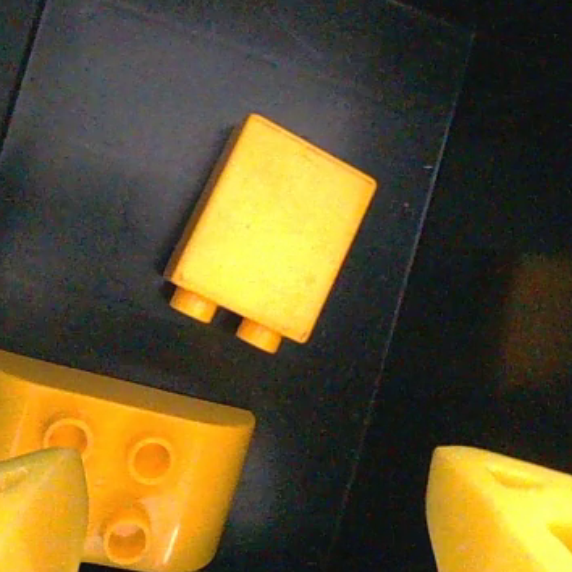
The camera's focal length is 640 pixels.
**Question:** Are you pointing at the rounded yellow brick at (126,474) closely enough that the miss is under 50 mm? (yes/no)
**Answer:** Yes

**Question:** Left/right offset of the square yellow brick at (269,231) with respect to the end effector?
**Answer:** Right by 3 mm

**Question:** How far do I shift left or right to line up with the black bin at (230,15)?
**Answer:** Left by 5 mm

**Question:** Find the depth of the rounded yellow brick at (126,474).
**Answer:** About 120 mm

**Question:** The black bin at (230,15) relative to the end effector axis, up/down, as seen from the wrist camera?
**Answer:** Up by 56 mm

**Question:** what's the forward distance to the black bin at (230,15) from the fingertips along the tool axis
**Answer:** About 77 mm

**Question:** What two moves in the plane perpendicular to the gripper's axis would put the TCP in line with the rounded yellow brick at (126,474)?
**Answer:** Left by 25 mm, then down by 20 mm

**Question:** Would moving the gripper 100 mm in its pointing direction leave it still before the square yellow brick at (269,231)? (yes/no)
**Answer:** No

